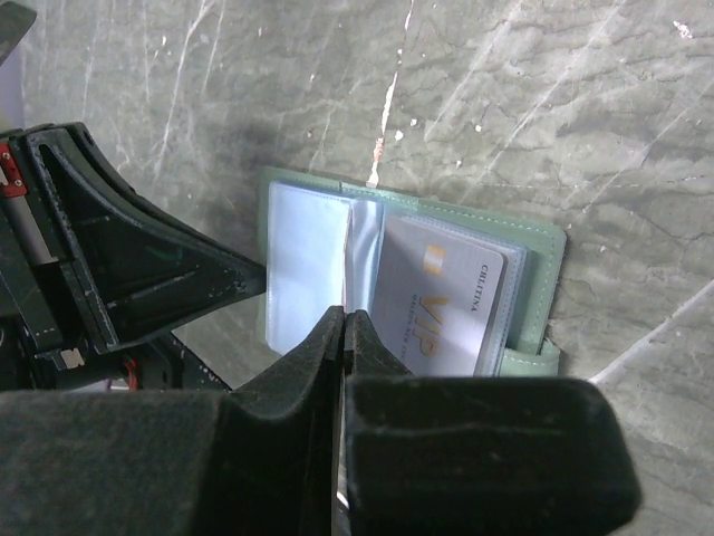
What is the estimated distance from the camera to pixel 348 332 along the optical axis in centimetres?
12.0

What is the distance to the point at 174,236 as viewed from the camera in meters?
0.210

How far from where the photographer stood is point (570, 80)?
0.461 feet

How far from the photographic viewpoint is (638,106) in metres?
0.130

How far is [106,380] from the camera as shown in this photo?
0.380 m

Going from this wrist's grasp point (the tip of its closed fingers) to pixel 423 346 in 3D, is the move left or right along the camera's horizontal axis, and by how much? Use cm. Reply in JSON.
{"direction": "right", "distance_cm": 2.7}

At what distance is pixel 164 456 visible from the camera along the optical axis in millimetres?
31

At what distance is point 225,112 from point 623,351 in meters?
0.234

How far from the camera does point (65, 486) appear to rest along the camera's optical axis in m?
0.030

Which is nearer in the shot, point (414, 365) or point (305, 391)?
point (305, 391)

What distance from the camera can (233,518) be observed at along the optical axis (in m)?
0.036

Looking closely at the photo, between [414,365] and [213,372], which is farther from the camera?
[213,372]

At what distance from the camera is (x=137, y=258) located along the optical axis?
0.675 ft

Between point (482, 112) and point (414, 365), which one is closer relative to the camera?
point (482, 112)

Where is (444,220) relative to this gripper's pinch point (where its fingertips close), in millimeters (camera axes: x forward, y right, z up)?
(24, 34, 34)

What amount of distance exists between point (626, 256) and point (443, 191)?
0.069m

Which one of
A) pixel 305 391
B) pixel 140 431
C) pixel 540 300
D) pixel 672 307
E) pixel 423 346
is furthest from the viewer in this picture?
pixel 423 346

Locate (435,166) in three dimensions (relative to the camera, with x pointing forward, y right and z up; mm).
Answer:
(176, 28, 39)

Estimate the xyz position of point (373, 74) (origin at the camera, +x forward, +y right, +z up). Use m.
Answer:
(0.188, 0.003, 0.082)

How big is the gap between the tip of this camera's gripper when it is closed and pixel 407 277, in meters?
0.038

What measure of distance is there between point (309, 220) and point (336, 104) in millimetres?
55

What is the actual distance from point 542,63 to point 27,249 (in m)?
0.206

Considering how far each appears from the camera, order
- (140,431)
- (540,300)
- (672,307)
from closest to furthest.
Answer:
(140,431) → (672,307) → (540,300)

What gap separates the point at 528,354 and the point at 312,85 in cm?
15.5

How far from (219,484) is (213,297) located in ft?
0.687

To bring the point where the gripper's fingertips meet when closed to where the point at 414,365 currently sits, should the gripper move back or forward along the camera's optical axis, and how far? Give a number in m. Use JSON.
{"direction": "forward", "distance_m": 0.033}

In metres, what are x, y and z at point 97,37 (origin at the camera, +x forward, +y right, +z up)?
(0.347, -0.214, 0.182)
